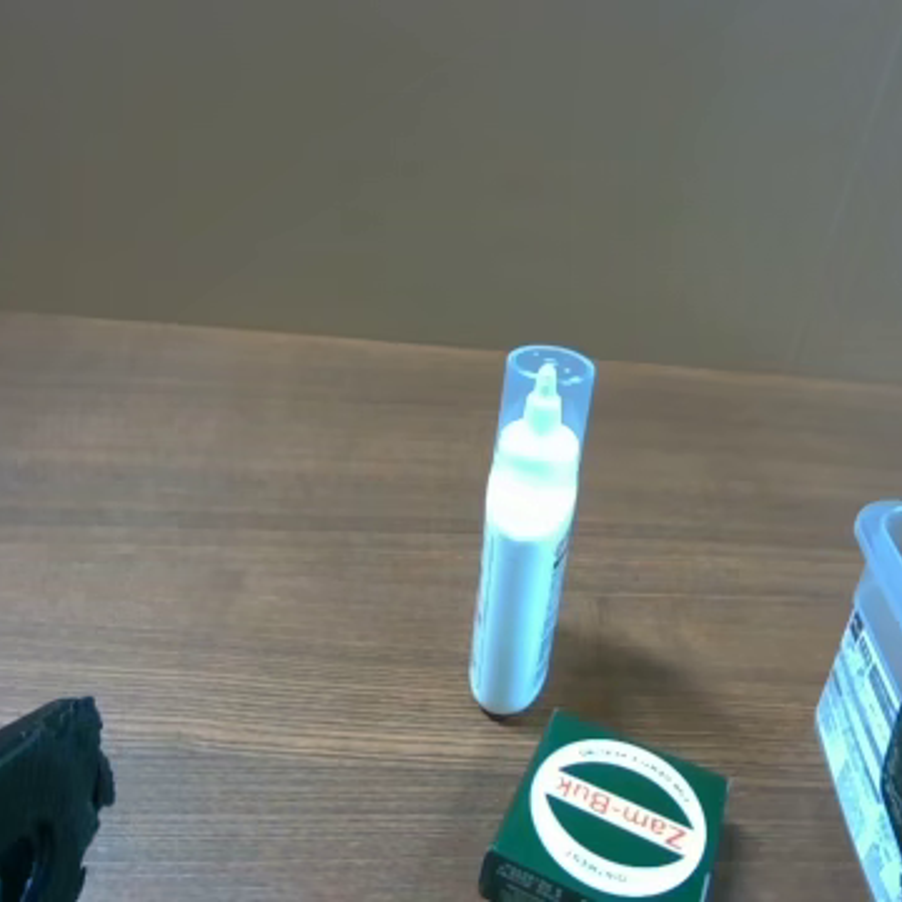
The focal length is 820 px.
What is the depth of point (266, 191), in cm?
57.0
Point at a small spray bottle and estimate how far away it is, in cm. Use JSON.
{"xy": [544, 399], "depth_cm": 27.1}
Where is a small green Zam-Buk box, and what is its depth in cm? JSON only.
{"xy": [612, 823], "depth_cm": 25.4}
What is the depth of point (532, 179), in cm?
56.9
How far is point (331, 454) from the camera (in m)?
0.476
